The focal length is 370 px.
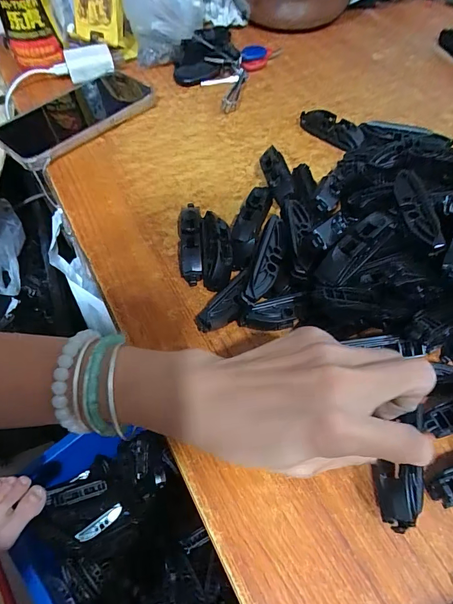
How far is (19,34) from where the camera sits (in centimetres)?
47.9

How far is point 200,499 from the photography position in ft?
0.647

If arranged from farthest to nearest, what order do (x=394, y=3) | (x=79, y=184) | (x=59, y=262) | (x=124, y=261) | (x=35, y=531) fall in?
(x=59, y=262) → (x=394, y=3) → (x=35, y=531) → (x=79, y=184) → (x=124, y=261)

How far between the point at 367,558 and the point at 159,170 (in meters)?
0.365

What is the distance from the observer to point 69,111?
21.71 inches

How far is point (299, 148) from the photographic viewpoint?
1.314 feet

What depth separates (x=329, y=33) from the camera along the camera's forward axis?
1.846ft

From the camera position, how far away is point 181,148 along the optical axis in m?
0.408

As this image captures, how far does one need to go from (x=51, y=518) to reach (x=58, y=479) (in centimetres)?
5.5

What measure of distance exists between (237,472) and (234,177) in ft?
0.907

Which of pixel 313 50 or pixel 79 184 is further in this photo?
pixel 313 50

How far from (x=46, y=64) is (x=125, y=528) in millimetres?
614

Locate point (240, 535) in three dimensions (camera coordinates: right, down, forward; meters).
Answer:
(0.008, 0.129, 0.184)

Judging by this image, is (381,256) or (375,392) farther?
(381,256)

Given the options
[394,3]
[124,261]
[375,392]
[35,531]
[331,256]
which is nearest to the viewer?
[375,392]

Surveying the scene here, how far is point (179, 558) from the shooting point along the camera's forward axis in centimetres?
47.6

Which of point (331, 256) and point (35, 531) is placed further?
point (35, 531)

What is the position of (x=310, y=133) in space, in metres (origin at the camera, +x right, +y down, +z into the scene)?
(0.088, -0.170, 0.411)

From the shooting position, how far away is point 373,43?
0.529m

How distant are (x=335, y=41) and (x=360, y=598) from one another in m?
0.620

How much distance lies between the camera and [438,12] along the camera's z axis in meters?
0.579

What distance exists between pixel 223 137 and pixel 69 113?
26.5cm

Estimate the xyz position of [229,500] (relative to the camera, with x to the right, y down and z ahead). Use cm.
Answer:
(0.2, 11.5, 19.5)
